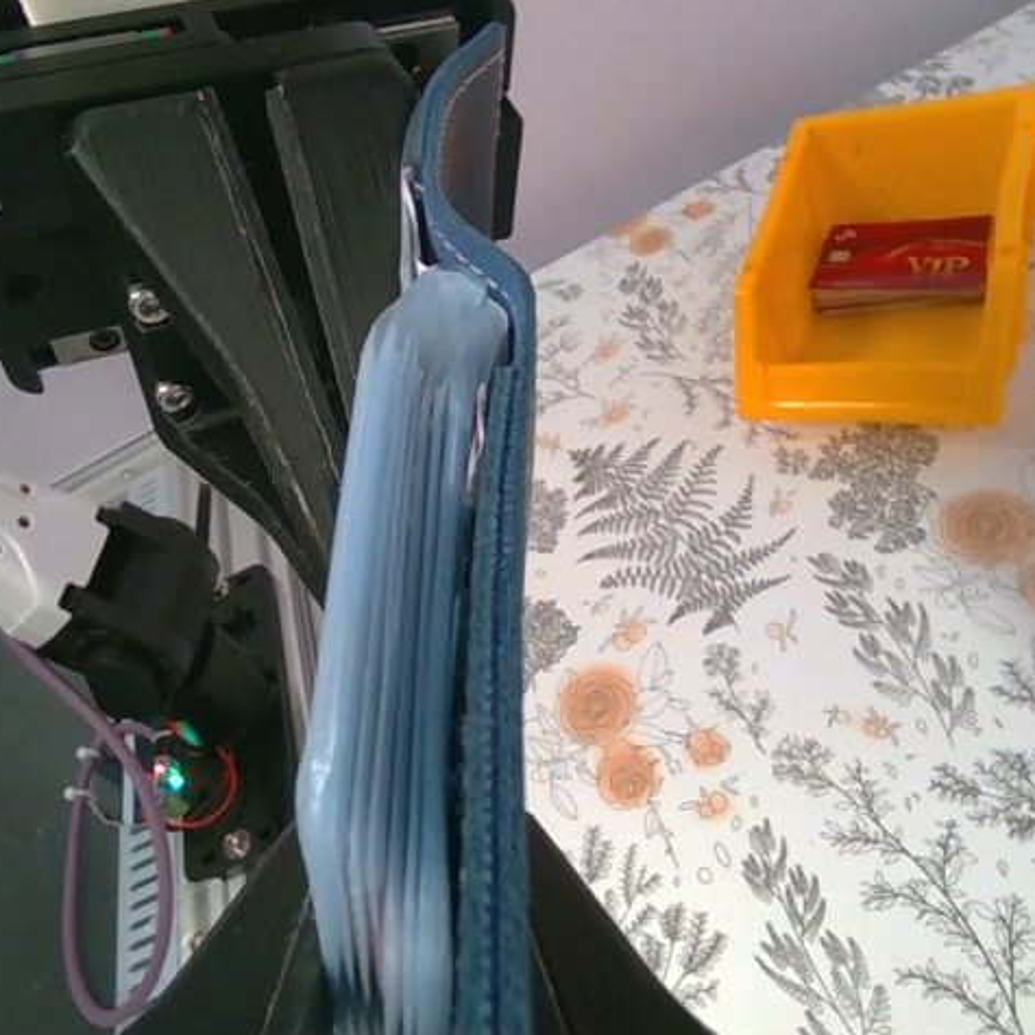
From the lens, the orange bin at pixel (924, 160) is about 20.0 inches away.
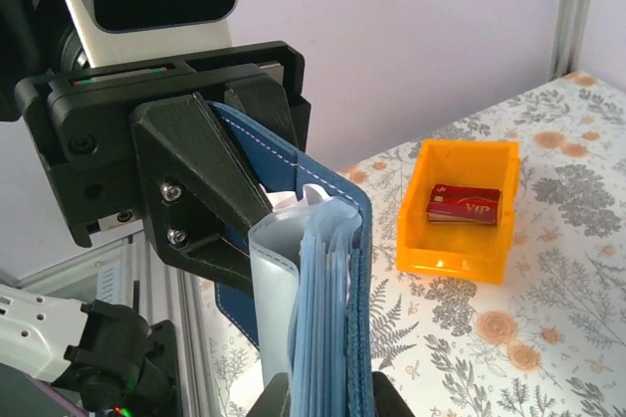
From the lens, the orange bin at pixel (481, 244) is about 21.0 inches away.
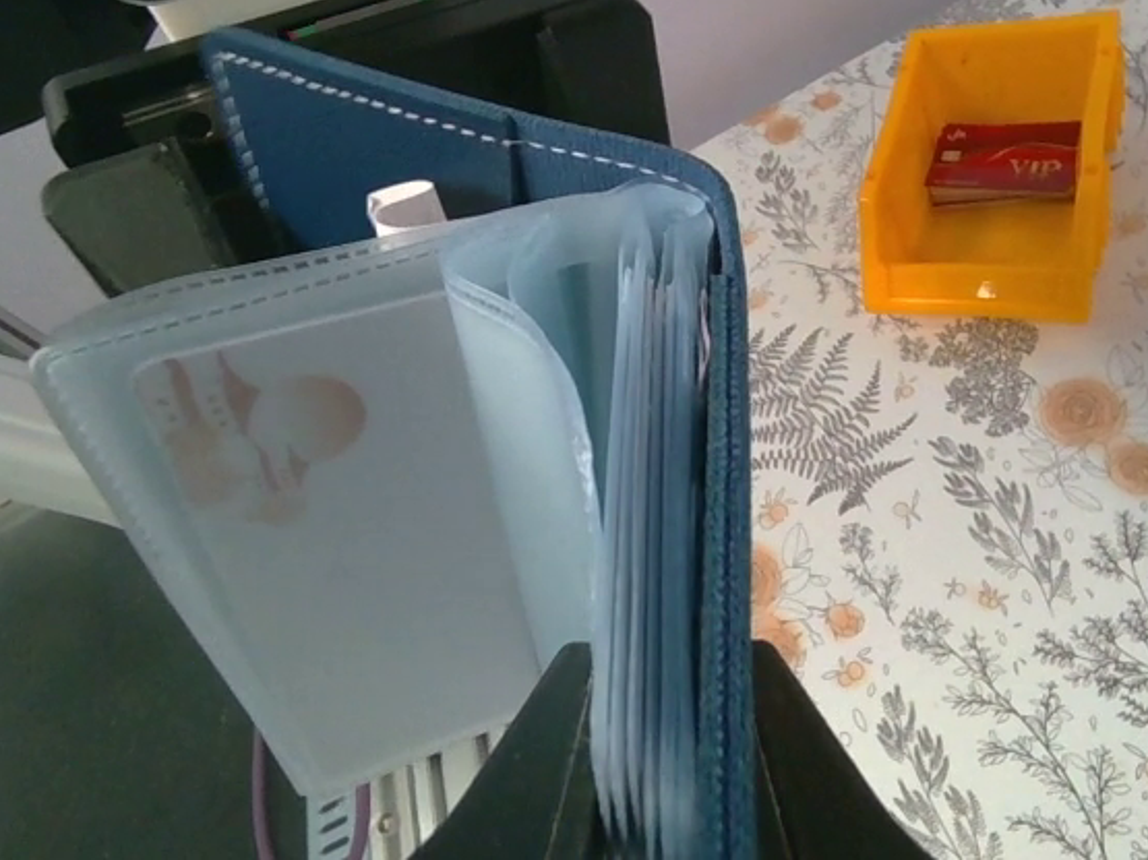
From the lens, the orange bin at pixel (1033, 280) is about 18.2 inches away.
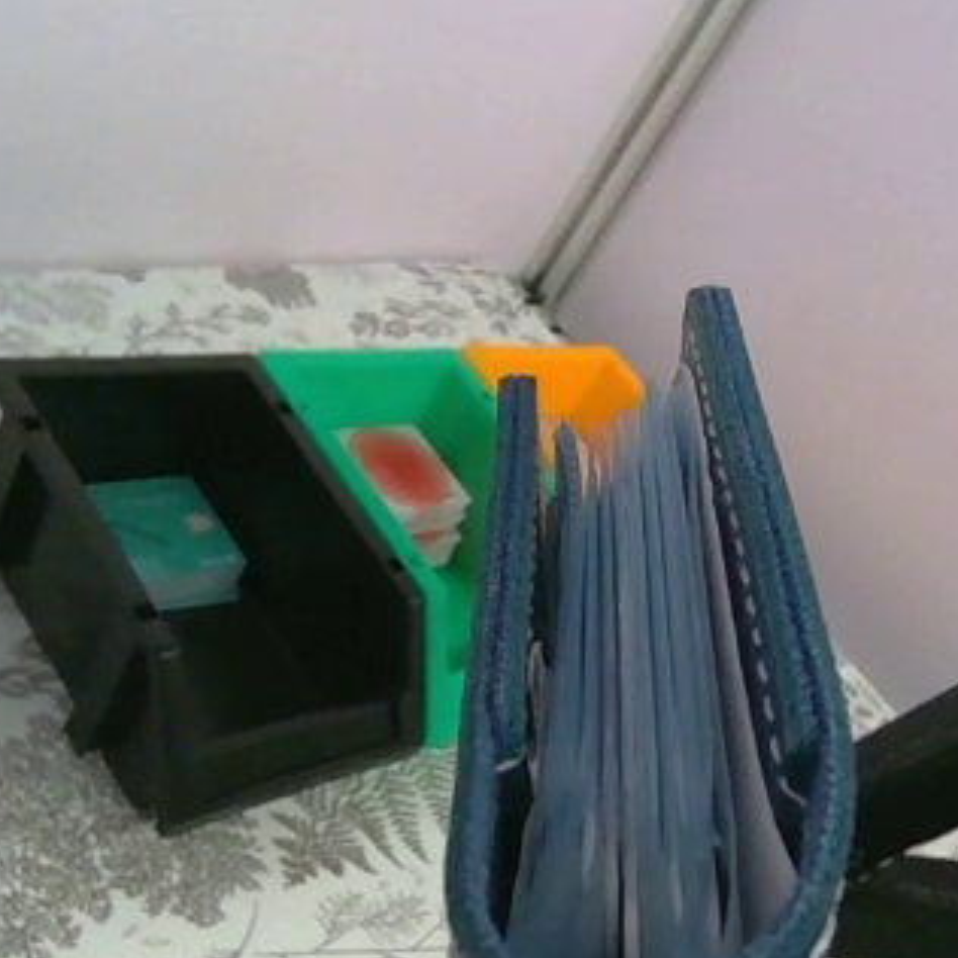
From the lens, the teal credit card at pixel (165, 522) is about 21.8 inches away.
